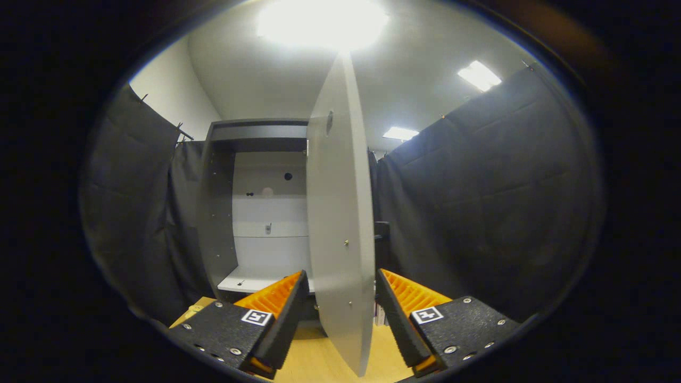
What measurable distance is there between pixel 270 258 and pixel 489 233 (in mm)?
1041

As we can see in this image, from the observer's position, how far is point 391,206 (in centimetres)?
145.9

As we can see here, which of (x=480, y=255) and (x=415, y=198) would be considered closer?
(x=480, y=255)

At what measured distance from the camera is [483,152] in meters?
0.66

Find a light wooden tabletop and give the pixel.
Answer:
[314,356]

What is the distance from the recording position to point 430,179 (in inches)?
41.80

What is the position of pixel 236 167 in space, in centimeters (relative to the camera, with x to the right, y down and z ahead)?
(-50.7, -16.7, 68.9)

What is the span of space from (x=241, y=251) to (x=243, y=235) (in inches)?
3.28

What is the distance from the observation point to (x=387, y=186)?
5.158ft

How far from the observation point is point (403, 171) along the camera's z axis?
1373 millimetres

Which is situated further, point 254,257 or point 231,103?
point 231,103

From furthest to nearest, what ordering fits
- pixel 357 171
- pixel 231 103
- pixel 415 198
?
pixel 231 103 > pixel 415 198 > pixel 357 171

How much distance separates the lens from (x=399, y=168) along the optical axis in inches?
55.60

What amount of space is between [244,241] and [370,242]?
70.5 cm

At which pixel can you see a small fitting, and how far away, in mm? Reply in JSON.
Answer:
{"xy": [268, 229], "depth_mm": 687}

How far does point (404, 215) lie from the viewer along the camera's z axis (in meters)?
1.29

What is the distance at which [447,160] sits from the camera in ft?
2.99

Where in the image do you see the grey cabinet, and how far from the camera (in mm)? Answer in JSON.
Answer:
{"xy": [218, 213], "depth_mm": 514}

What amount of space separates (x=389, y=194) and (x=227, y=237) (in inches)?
51.04

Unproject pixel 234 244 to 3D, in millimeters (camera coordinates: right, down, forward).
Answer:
(-488, 235, 632)

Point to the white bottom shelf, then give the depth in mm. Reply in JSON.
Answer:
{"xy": [255, 279], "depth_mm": 502}
